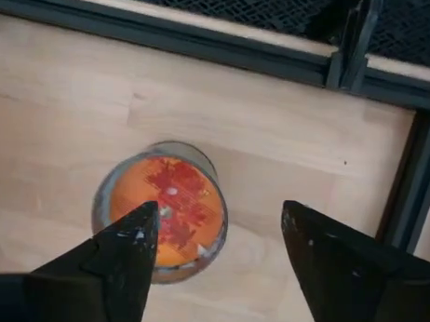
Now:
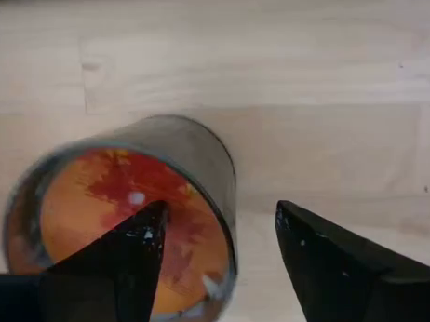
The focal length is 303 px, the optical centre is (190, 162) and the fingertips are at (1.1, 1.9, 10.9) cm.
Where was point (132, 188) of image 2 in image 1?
[171, 184]
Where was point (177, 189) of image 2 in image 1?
[197, 191]
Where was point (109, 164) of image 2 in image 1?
[163, 167]
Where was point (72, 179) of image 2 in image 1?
[139, 169]
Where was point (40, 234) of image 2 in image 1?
[106, 199]
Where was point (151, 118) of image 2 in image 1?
[174, 142]
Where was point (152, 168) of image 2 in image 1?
[186, 176]
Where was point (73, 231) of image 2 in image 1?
[129, 201]
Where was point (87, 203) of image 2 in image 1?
[143, 186]
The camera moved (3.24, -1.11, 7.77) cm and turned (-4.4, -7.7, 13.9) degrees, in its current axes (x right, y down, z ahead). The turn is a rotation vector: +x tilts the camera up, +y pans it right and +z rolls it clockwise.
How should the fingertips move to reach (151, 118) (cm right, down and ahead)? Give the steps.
Same point in image 1: (174, 142)
Lens distortion: small
Without the rotation = (174, 142) rotated by (4.4, 7.7, -13.9) degrees = (207, 118)
Shift in x = 207 - 151 = 56 px
Pixels from centre = 207 - 190 = 17 px
Depth = (focal length * move right - pixels from centre * move ahead) / shift = (303 * 3.24 - 17 * 7.77) / 56 = (981.72 - 132.09) / 56 = 849.63 / 56 = 15.2 cm
Right of the camera = (x - centre x) * depth / focal length = (151 - 190) * 15.2 / 303 = -2.0 cm
Down from the camera = (y - centre y) * depth / focal length = (118 - 162) * 15.2 / 303 = -2.2 cm
From the fingertips = (right, down, depth) - fingertips = (-2.0, -2.2, 15.2) - (1.1, 1.9, 10.9) = (-3.1, -4.1, 4.3) cm
Between the fingers? no
